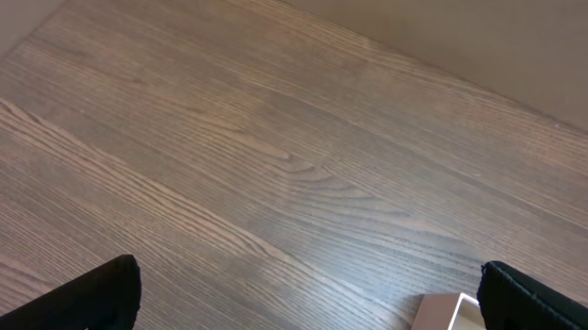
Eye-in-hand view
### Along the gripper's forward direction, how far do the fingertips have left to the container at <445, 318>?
Estimated 16.6 cm.

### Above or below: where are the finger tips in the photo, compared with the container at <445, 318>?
The finger tips appear above the container at <445, 318> in the photo.

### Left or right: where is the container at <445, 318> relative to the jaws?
The container at <445, 318>? right.

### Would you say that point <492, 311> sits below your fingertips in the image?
Yes.

